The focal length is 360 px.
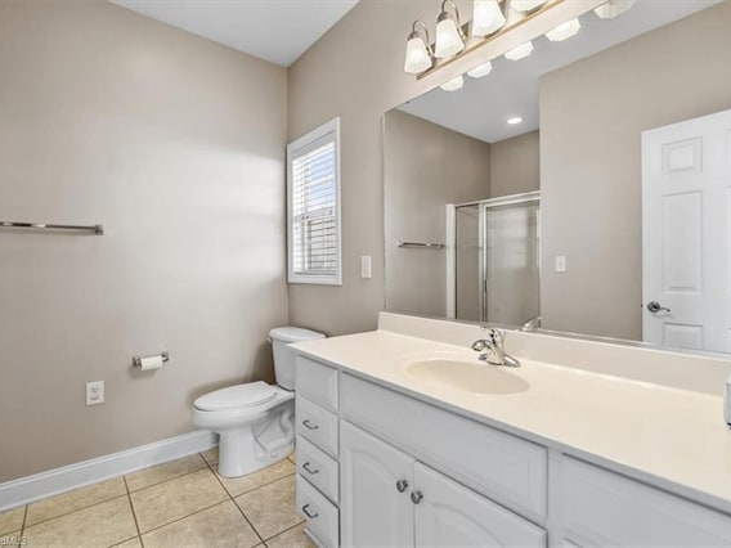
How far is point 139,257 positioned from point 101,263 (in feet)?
0.57

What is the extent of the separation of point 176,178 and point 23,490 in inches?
68.3

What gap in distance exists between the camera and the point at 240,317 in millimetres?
2434

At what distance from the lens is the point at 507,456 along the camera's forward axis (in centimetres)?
74

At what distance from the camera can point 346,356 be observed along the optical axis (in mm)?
1297

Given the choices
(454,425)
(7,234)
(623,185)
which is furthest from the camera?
(7,234)

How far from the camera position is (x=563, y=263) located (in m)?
1.16

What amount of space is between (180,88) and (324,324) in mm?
1680

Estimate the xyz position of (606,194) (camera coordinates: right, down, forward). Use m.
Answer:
(0.73, -0.24, 1.04)

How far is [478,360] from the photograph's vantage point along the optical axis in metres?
1.24

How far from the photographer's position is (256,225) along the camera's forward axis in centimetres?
250

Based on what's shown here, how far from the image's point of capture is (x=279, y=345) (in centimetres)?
231

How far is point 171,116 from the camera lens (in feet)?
7.21

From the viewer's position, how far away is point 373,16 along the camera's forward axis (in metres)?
1.86

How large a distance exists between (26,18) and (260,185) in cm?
130

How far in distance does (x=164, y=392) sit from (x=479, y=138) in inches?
86.6

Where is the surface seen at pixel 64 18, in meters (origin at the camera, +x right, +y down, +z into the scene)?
(-1.52, -1.29, 1.90)

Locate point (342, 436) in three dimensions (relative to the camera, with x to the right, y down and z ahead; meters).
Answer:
(-0.07, 0.55, 1.22)

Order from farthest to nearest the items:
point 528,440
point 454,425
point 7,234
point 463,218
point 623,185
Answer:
1. point 7,234
2. point 463,218
3. point 623,185
4. point 454,425
5. point 528,440

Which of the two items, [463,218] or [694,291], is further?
[463,218]

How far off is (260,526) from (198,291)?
4.41ft

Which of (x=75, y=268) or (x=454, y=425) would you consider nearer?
(x=454, y=425)

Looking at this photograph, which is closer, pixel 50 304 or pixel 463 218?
pixel 463 218
